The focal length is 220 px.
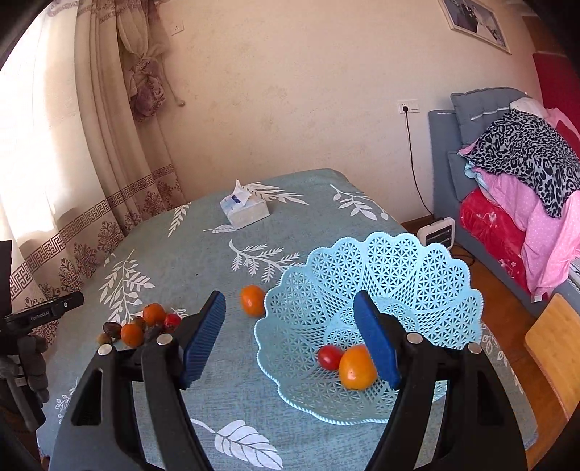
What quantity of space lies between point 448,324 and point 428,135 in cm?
155.5

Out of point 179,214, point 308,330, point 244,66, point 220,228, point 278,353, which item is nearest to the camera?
point 278,353

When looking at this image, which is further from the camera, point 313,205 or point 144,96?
point 144,96

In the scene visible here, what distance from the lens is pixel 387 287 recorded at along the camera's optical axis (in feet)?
0.807

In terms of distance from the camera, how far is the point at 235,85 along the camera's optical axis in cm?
102.6

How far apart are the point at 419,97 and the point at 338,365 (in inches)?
64.02

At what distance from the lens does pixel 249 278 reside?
352 millimetres

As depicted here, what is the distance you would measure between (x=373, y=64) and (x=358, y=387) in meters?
1.534

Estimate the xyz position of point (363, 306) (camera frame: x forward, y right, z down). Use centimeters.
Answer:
(10.6, 3.9, 3.5)

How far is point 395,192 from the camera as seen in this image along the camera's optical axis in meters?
1.402

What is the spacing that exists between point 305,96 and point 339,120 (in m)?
0.249

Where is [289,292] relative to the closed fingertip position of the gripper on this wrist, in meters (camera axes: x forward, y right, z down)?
(0.122, 0.002, 0.027)

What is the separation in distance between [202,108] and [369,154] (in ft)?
3.467

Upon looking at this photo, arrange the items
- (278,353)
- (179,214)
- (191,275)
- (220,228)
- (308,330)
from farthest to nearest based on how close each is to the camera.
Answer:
(179,214) > (220,228) > (191,275) > (308,330) > (278,353)

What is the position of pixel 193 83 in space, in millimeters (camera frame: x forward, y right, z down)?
(984, -547, -901)

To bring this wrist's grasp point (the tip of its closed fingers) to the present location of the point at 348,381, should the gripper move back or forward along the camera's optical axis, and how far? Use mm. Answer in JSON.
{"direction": "forward", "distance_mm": 24}

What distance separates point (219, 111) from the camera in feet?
3.575

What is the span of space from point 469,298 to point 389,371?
0.488 ft

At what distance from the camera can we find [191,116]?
108.1cm

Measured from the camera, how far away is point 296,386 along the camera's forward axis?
158 millimetres

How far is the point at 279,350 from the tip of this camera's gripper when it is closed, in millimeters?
99

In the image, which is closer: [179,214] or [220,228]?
[220,228]

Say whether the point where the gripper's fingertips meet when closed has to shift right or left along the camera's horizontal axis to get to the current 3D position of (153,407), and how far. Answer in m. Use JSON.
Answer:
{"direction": "left", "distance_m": 0.039}

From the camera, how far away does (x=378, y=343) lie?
0.265ft

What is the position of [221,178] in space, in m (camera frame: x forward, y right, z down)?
(1.277, -0.397, -0.357)

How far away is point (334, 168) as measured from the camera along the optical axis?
1.300m

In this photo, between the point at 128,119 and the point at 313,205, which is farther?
the point at 128,119
